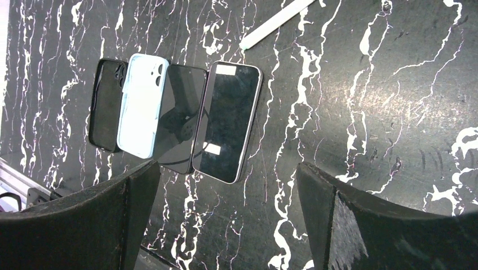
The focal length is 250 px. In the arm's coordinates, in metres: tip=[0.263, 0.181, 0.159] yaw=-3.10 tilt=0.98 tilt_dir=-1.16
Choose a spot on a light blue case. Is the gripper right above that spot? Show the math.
Light blue case: pixel (143, 87)
Spot straight below the gripper: (291, 153)
Gap right in the image ≈ -0.223 m
Gap up in the image ≈ 0.095 m
Image right, in the arm's axes = (cos(yaw), sin(yaw)) = (cos(-3.10), sin(-3.10)) = (-0.999, -0.042)
Image up, in the arm's axes = (-sin(yaw), cos(yaw)) = (0.042, -0.999)
Move = gap right · image right + gap up · image up = -0.223 · (-0.999, -0.042) + 0.095 · (0.042, -0.999) = (0.227, -0.086) m
New position = tip + move = (0.263, 0.181) + (0.227, -0.086) = (0.490, 0.095) m
Distance to move = √(0.227² + (-0.086)²) = 0.243 m
Lined up (within 0.02 m)? 0.243 ≥ 0.02, so no
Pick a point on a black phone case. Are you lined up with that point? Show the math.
Black phone case: pixel (111, 68)
Spot straight below the gripper: (291, 153)
Gap right in the image ≈ -0.297 m
Gap up in the image ≈ 0.134 m
Image right, in the arm's axes = (cos(yaw), sin(yaw)) = (cos(-3.10), sin(-3.10)) = (-0.999, -0.042)
Image up, in the arm's axes = (-sin(yaw), cos(yaw)) = (0.042, -0.999)
Move = gap right · image right + gap up · image up = -0.297 · (-0.999, -0.042) + 0.134 · (0.042, -0.999) = (0.302, -0.121) m
New position = tip + move = (0.263, 0.181) + (0.302, -0.121) = (0.565, 0.060) m
Distance to move = √(0.302² + (-0.121)²) = 0.325 m
Lined up (within 0.02 m)? 0.325 ≥ 0.02, so no
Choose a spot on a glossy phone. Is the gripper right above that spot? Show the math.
Glossy phone: pixel (233, 87)
Spot straight below the gripper: (291, 153)
Gap right in the image ≈ -0.068 m
Gap up in the image ≈ 0.080 m
Image right, in the arm's axes = (cos(yaw), sin(yaw)) = (cos(-3.10), sin(-3.10)) = (-0.999, -0.042)
Image up, in the arm's axes = (-sin(yaw), cos(yaw)) = (0.042, -0.999)
Move = gap right · image right + gap up · image up = -0.068 · (-0.999, -0.042) + 0.080 · (0.042, -0.999) = (0.071, -0.077) m
New position = tip + move = (0.263, 0.181) + (0.071, -0.077) = (0.334, 0.104) m
Distance to move = √(0.071² + (-0.077)²) = 0.105 m
Lined up (within 0.02 m)? 0.105 ≥ 0.02, so no
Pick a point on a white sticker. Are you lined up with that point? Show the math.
White sticker: pixel (224, 70)
Spot straight below the gripper: (291, 153)
Gap right in the image ≈ -0.079 m
Gap up in the image ≈ 0.102 m
Image right, in the arm's axes = (cos(yaw), sin(yaw)) = (cos(-3.10), sin(-3.10)) = (-0.999, -0.042)
Image up, in the arm's axes = (-sin(yaw), cos(yaw)) = (0.042, -0.999)
Move = gap right · image right + gap up · image up = -0.079 · (-0.999, -0.042) + 0.102 · (0.042, -0.999) = (0.083, -0.099) m
New position = tip + move = (0.263, 0.181) + (0.083, -0.099) = (0.346, 0.082) m
Distance to move = √(0.083² + (-0.099)²) = 0.129 m
Lined up (within 0.02 m)? 0.129 ≥ 0.02, so no
